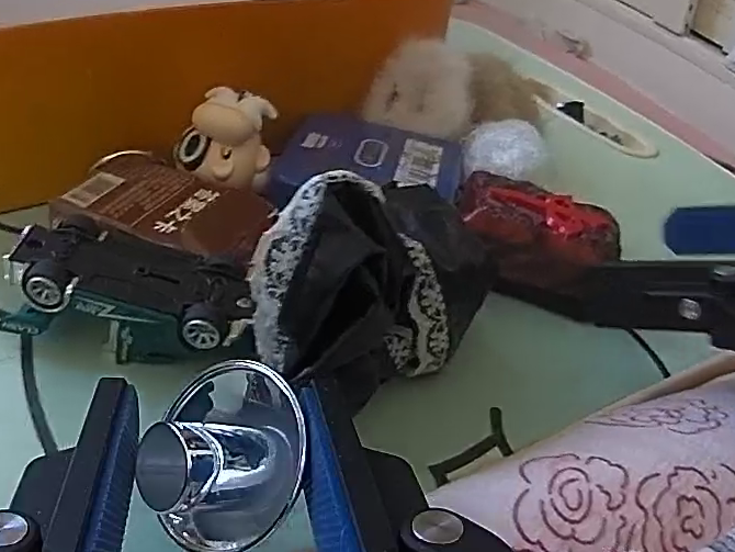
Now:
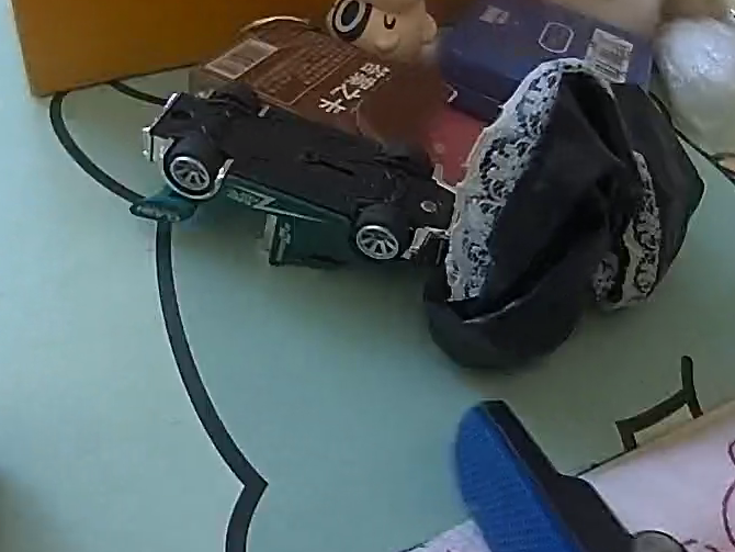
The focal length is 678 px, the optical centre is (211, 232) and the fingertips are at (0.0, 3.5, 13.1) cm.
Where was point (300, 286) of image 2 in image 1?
[145, 380]
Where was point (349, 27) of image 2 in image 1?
[191, 158]
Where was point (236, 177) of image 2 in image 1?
[82, 291]
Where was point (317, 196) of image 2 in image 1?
[150, 302]
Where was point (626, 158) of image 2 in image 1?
[394, 246]
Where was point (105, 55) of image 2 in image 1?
out of view
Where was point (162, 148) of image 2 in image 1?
[20, 272]
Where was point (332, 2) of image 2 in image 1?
[178, 137]
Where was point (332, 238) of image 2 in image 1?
[166, 336]
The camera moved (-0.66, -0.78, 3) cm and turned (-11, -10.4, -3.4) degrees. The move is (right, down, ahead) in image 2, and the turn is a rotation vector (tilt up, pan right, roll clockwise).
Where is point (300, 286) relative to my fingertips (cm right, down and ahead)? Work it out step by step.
Match in image 1: (145, 380)
Lens distortion: small
Corrected for the turn = (145, 380) rotated by (11, 10.4, 3.4) degrees = (264, 247)
Disparity in y = 247 - 286 = -39 px
Pixels from centre = 247 - 232 = 15 px
Depth = (focal length × move down - pixels from centre × move ahead) / disparity = (678 × (-0.78) - 15 × 3) / (-39) = (-528.84 - 45) / (-39) = -573.84 / (-39) = 14.7 cm
Right of the camera = (x - centre x) × depth / focal length = (300 - 211) × 14.7 / 678 = 1.9 cm
Down from the camera = (y - centre y) × depth / focal length = (286 - 232) × 14.7 / 678 = 1.2 cm
From the fingertips = (right, down, depth) - fingertips = (1.9, 1.2, 14.7) - (0.0, 3.5, 13.1) = (1.9, -2.3, 1.6) cm
Between the fingers? no
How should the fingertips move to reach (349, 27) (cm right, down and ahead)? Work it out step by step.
Match in image 1: (191, 158)
Lens distortion: too large to triangulate
Estimated depth ≈ 18.4 cm
Right of the camera ≈ 3.9 cm
Down from the camera ≈ -5.8 cm
From the fingertips = (right, down, depth) - fingertips = (3.9, -5.8, 18.4) - (0.0, 3.5, 13.1) = (3.9, -9.3, 5.3) cm
Between the fingers? no
